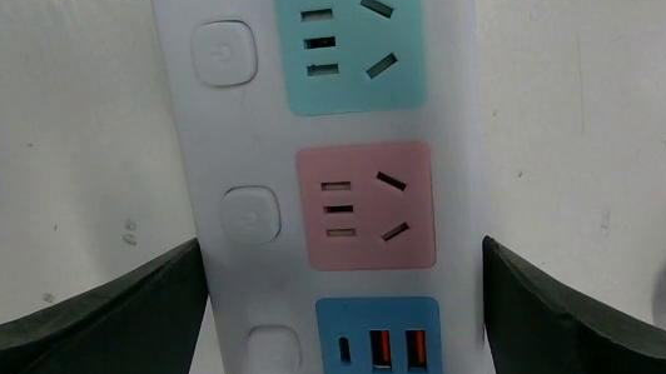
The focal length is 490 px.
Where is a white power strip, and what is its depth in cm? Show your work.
Position in the image: (316, 19)
Edges: (186, 168), (476, 151)
Apparent span = √((476 - 186)² + (168 - 151)²) = 290 px
Physical span ≈ 7.4 cm
Distance from the camera = focal length × physical span / apparent span = 490 × 7.4 / 290 = 12.5 cm
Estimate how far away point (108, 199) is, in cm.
16.3
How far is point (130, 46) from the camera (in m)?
0.15
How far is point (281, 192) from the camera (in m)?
0.13
